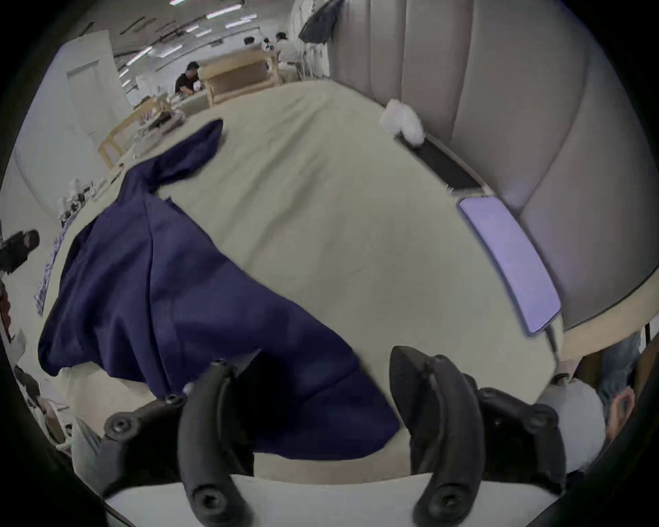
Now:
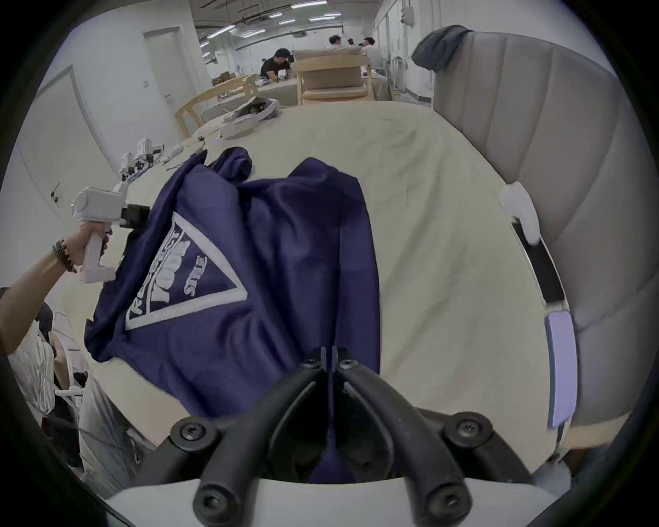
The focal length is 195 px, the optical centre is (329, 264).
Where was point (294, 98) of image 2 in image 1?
[206, 106]
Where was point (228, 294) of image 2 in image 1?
moved
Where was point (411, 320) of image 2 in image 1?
[257, 237]
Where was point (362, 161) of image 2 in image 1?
[239, 134]
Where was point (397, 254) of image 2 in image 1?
[249, 189]
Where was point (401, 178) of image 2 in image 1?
[269, 134]
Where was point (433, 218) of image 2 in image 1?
[292, 152]
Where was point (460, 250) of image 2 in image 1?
[319, 167]
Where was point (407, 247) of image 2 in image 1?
[260, 181]
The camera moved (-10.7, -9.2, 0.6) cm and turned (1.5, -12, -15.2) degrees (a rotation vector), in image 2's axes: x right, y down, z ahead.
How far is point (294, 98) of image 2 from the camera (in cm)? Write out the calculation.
In image 1: (206, 106)
Lens distortion: too large to triangulate
Depth ≈ 135.3 cm
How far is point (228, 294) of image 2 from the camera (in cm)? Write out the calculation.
In image 1: it moved, so can't triangulate
Depth ≈ 20.6 cm
